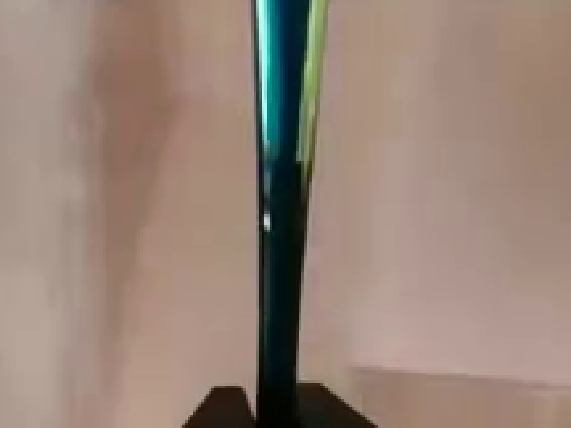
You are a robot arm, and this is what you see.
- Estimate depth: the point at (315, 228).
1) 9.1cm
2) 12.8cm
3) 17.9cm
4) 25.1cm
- 2) 12.8cm
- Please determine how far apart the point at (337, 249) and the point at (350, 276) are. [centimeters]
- 0.5cm
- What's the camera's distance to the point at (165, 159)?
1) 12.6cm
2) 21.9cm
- 1) 12.6cm
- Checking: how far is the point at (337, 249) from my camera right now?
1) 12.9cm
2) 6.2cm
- 1) 12.9cm
